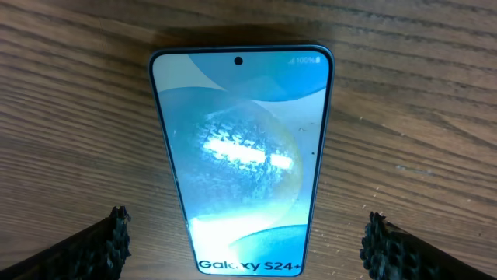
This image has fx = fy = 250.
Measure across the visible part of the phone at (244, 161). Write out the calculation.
Physical size ≈ 7.4 cm
Edges: (170, 163), (320, 159)
Size in the image = sqrt((320 - 170)^2 + (163 - 159)^2) = 150 px
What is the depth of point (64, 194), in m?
0.155
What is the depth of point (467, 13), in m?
0.096
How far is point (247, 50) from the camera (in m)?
0.096
